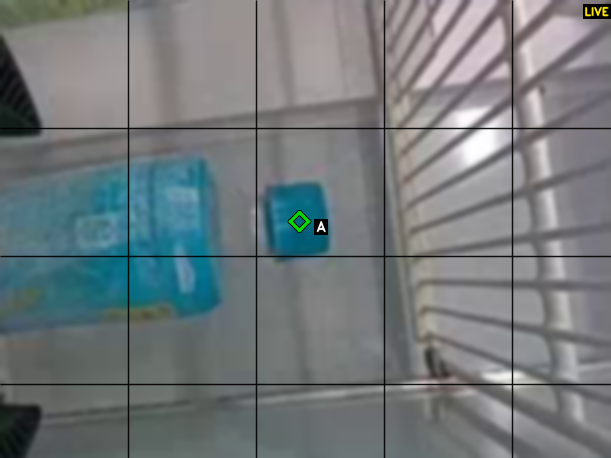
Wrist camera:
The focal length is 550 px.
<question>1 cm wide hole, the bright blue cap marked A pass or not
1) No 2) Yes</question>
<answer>1</answer>
